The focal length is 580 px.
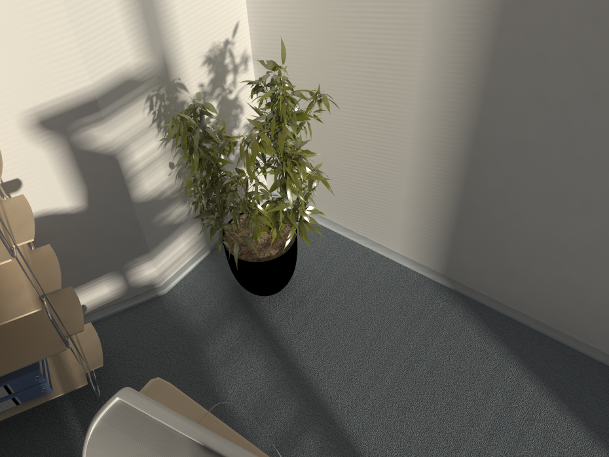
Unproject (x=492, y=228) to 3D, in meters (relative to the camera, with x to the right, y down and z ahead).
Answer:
(0.75, 0.00, 2.35)

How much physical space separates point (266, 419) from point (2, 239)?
3.92 ft

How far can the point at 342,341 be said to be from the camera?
8.23ft

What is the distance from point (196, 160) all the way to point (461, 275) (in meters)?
1.32

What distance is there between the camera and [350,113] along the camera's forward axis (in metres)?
2.43

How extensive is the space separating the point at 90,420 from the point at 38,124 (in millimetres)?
1173

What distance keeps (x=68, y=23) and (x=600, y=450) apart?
92.3 inches

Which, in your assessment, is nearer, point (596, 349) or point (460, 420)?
point (460, 420)

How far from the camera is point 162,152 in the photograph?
7.73ft

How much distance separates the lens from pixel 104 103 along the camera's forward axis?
2.01 meters

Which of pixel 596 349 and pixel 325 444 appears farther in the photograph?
pixel 596 349

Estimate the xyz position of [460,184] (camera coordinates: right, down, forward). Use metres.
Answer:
(0.62, -0.17, 2.30)

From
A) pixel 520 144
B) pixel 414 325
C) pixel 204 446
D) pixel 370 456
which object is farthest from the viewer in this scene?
pixel 414 325

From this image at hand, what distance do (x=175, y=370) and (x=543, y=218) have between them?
159 cm

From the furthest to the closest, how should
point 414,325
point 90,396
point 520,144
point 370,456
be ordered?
point 414,325, point 90,396, point 370,456, point 520,144

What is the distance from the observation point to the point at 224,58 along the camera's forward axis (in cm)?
243

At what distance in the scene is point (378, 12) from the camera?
2045 millimetres

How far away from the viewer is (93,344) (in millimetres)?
2386

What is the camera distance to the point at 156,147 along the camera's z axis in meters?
2.32

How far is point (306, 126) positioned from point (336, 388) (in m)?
1.16

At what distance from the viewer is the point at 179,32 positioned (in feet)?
7.10

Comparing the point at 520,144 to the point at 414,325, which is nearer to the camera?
the point at 520,144

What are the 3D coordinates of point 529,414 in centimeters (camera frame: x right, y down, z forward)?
(86, 71, 225)
